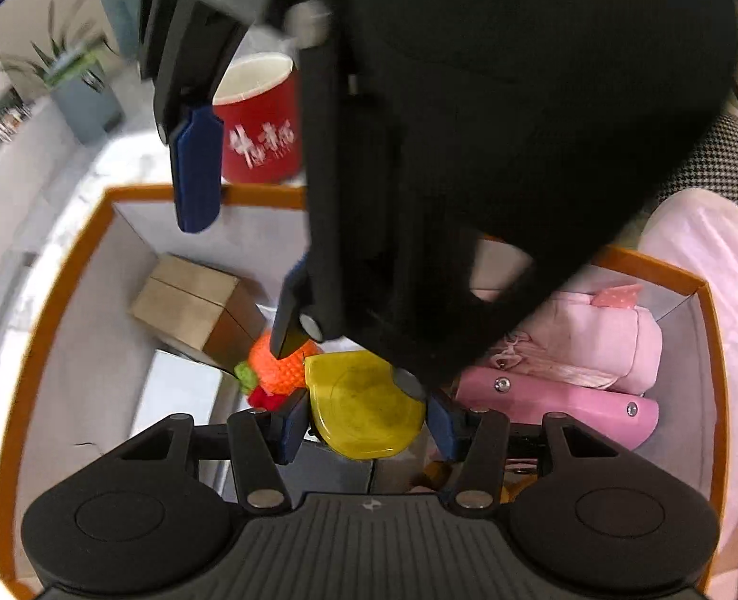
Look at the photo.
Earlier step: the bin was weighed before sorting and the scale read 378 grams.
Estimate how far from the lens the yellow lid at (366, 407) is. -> 12.4 cm
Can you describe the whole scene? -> A bin with an orange rim and pale lining holds a brown cardboard box, a white box, pink pouch-like items and other small things. A black gripper at the bottom grasps something yellow, while a large dark mechanism with blue-tipped fingers covers much of the upper view. Outside the bin are a red cup with white markings and a potted plant.
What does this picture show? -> A black robotic gripper holds a yellow object over an orange-rimmed bin of assorted items, with another dark gripper or arm reaching in from above.
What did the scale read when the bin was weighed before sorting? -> 378 grams
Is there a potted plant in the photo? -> Yes, there is.
